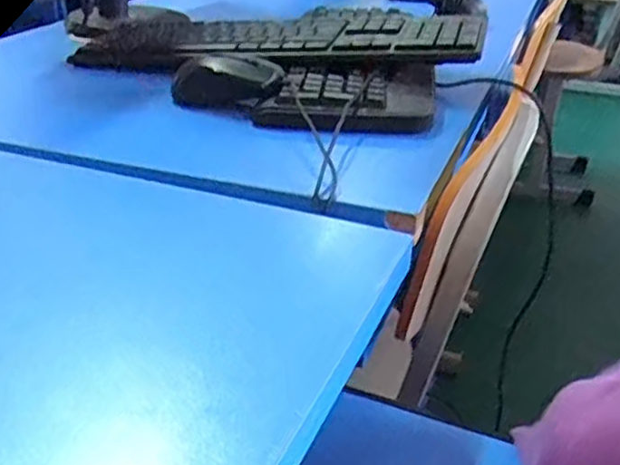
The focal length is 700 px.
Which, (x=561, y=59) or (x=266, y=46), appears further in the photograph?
(x=561, y=59)

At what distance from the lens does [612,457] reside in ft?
0.95

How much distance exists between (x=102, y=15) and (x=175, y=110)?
1.209 ft

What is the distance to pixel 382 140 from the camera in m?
0.57

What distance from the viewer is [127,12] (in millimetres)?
943

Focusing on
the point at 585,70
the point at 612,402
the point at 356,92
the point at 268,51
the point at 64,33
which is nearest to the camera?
the point at 612,402

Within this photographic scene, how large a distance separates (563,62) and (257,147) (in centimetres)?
180.3

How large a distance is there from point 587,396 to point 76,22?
77.1cm

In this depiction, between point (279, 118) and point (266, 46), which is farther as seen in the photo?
point (266, 46)

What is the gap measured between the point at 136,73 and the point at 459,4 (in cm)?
45.5

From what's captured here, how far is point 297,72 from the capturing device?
2.153ft

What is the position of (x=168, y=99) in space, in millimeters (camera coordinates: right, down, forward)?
(-134, -125, 659)

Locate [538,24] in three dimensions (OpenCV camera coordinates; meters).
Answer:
(0.374, -0.339, 1.154)

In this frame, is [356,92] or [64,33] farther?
[64,33]

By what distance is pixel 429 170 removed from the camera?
55.2cm

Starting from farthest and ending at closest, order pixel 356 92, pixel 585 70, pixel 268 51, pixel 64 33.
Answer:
pixel 585 70, pixel 64 33, pixel 268 51, pixel 356 92

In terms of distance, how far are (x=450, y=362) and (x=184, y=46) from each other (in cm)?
95.5

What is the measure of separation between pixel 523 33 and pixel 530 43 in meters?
0.05

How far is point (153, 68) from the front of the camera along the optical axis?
2.393ft

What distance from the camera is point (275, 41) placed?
72.0cm

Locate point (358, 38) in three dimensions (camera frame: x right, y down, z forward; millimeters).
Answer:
(48, -192, 696)

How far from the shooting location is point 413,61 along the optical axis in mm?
666

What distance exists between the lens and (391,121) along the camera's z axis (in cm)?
58.5
